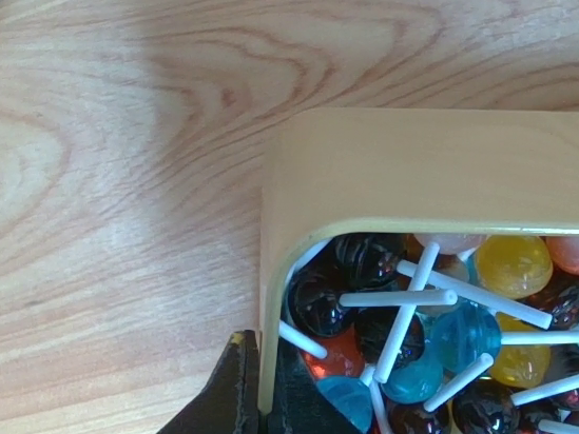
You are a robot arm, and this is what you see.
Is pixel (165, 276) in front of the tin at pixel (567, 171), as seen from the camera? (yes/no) no
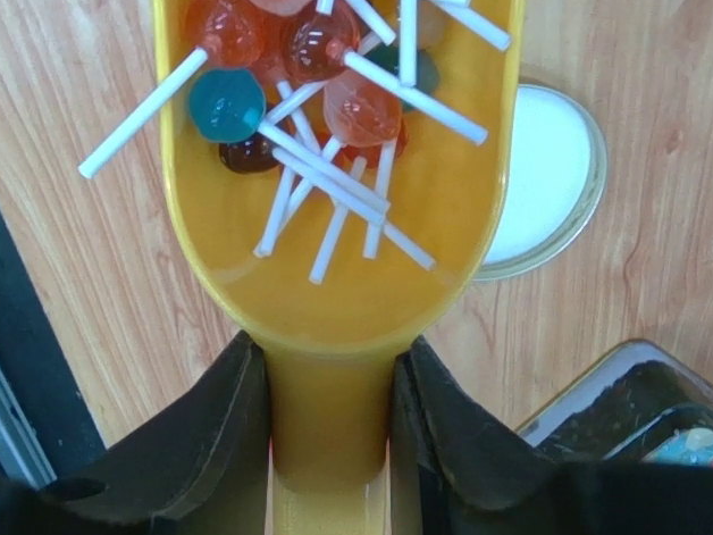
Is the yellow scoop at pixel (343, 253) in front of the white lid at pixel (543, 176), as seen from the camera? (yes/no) yes
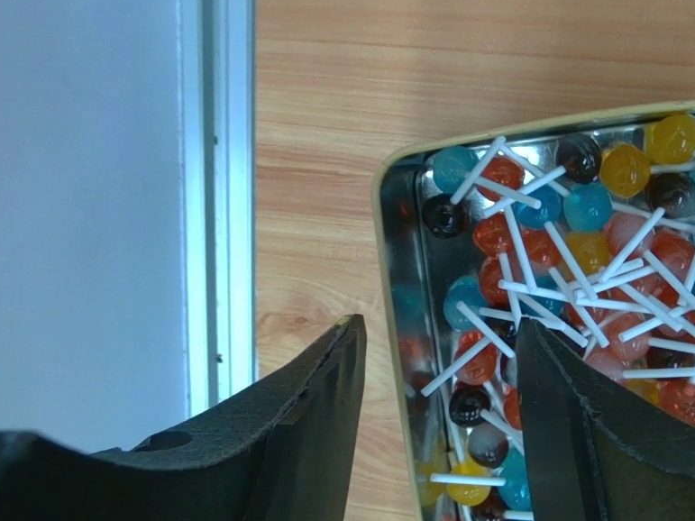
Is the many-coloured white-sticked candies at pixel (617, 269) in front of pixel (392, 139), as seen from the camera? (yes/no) yes
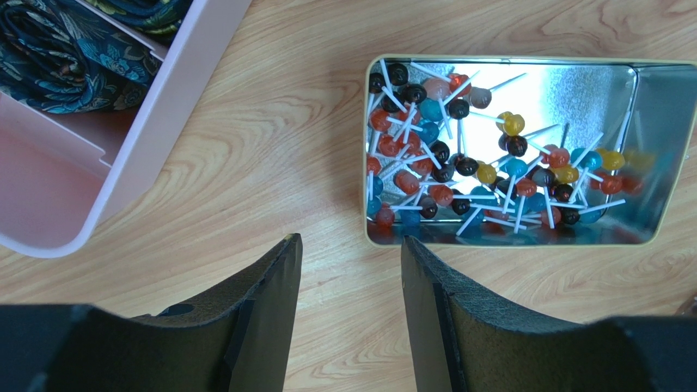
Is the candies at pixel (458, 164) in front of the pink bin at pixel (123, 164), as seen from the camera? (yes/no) no
